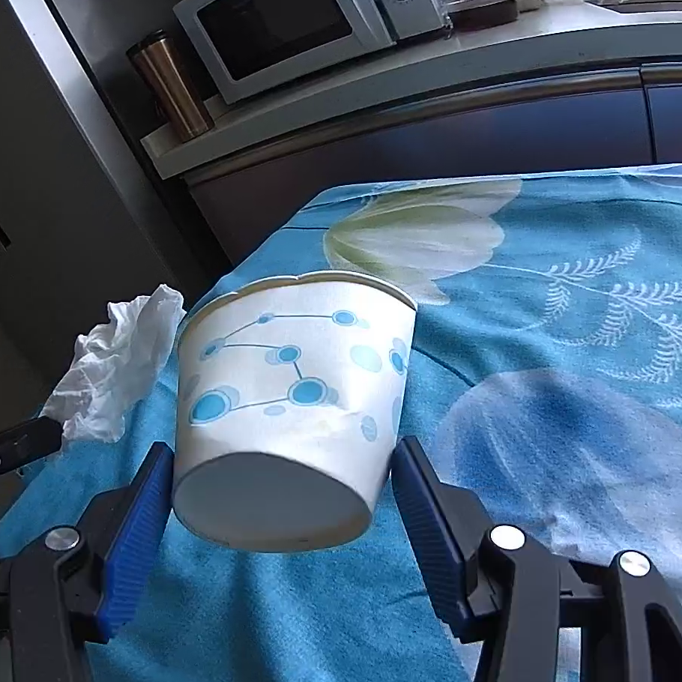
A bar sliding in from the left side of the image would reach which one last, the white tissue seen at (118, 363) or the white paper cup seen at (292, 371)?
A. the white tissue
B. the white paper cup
B
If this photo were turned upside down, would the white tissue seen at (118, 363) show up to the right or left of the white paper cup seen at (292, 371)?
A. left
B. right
B
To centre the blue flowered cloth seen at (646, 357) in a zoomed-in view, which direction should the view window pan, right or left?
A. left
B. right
B
